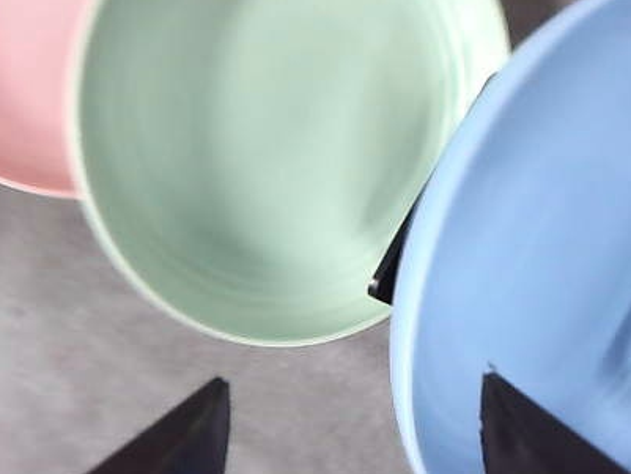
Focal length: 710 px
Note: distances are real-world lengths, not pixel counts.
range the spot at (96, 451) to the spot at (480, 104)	12.1 inches
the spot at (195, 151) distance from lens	11.5 inches
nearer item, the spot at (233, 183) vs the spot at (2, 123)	The spot at (233, 183)
